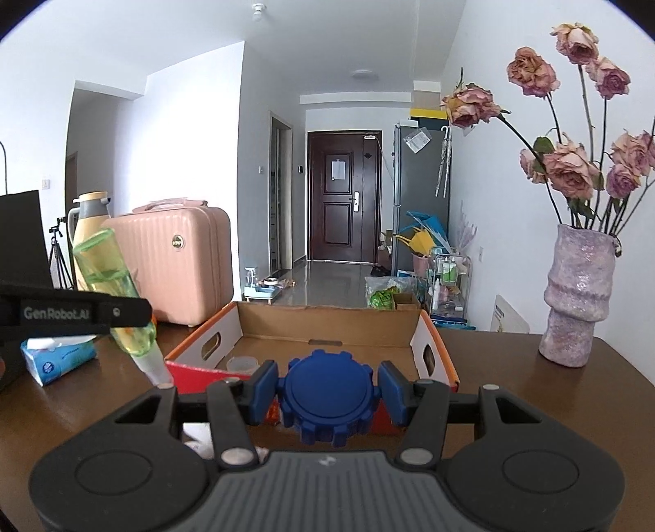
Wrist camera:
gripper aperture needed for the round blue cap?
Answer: 1.6 inches
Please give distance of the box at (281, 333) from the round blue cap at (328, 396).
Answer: 17.0 inches
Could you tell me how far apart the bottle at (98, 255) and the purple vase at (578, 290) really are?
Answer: 23.2 inches
